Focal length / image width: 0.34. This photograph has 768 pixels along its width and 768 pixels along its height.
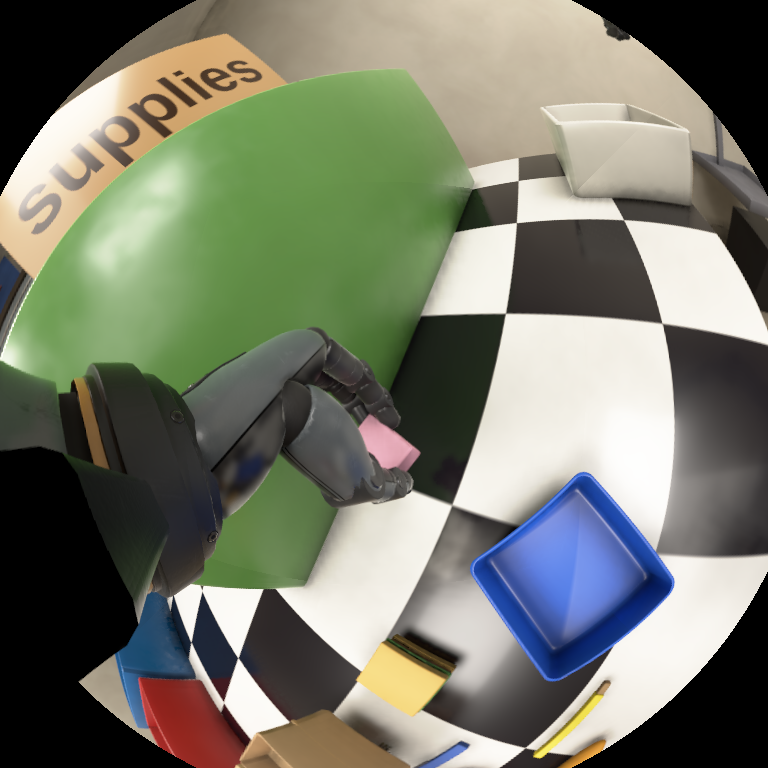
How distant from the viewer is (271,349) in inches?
3.56

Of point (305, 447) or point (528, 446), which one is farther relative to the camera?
point (528, 446)

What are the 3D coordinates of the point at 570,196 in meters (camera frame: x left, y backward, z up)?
(-0.369, -0.316, 0.371)

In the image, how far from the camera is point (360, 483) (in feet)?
0.324

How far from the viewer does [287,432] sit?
0.265 feet

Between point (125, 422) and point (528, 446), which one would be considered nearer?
point (125, 422)

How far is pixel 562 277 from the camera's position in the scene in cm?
26.4

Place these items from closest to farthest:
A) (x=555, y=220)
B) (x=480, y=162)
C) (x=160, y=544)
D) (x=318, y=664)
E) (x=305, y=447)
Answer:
(x=160, y=544), (x=305, y=447), (x=318, y=664), (x=555, y=220), (x=480, y=162)

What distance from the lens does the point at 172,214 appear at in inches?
4.58

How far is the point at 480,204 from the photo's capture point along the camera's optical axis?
0.455 meters

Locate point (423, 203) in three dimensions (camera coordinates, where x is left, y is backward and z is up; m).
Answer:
(-0.065, -0.350, 0.299)

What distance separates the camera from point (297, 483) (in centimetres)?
23.7

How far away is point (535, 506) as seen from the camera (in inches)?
7.04

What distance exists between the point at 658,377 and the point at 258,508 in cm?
41.1

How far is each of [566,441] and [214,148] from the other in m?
0.409

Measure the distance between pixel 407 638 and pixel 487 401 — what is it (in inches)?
10.39

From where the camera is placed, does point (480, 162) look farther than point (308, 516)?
Yes

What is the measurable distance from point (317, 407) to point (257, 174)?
23.0cm

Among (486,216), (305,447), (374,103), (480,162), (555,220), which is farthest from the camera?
(480,162)

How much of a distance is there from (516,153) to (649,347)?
1568mm

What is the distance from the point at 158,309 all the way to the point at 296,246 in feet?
0.441

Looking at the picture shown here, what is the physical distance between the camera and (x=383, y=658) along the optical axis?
0.139 m

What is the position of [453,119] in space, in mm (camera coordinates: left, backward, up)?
(-394, -866, 1501)
